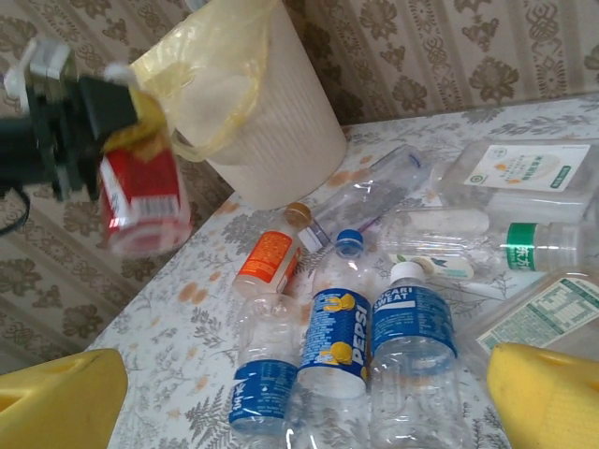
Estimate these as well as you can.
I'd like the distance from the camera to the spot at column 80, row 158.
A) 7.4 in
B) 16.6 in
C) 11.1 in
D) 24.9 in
C) 11.1 in
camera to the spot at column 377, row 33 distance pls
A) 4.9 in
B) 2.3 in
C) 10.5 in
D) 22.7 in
D) 22.7 in
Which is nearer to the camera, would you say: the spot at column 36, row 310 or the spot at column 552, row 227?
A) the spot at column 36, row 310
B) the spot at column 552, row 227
B) the spot at column 552, row 227
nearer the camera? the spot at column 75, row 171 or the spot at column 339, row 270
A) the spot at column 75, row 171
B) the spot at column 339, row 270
A) the spot at column 75, row 171
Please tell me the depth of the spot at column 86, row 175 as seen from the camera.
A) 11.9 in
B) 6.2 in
A) 11.9 in
